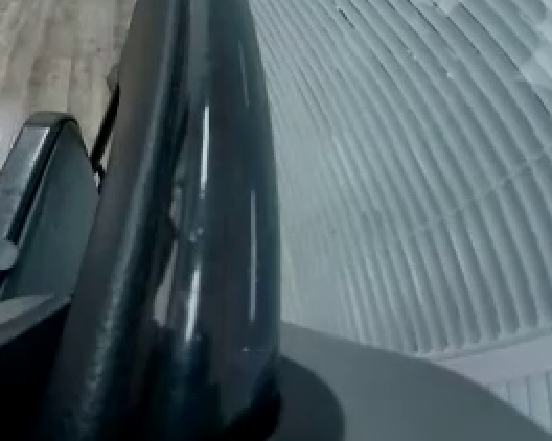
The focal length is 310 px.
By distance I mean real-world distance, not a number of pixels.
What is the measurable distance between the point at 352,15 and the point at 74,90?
116.9cm

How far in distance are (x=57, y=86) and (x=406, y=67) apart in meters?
1.306

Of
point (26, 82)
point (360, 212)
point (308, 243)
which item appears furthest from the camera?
point (26, 82)

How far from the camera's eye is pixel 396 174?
1.514ft

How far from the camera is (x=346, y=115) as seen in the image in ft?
1.720

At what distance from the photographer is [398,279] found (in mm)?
464

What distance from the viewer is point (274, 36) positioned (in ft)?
2.119

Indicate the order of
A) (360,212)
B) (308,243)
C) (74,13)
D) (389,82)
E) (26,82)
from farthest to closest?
(74,13)
(26,82)
(308,243)
(360,212)
(389,82)

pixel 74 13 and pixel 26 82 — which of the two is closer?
pixel 26 82

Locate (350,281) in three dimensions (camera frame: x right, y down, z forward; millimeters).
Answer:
(115, 93, 534)

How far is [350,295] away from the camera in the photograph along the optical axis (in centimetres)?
53.2

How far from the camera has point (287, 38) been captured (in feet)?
2.019

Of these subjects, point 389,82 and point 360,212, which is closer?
point 389,82

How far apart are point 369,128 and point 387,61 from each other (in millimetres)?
99

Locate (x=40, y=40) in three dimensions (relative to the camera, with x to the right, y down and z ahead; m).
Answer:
(-1.094, -0.880, 1.070)

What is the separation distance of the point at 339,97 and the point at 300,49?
0.151 meters

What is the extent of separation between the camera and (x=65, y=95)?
1043mm

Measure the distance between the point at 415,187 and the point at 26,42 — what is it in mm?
1667

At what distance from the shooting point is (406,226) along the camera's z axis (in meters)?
0.454

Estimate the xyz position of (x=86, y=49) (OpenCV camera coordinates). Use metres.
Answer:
(-0.876, -0.843, 1.196)

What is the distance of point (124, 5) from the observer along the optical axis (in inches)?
57.98

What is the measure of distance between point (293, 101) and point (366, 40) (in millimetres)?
196

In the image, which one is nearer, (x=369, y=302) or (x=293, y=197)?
(x=369, y=302)
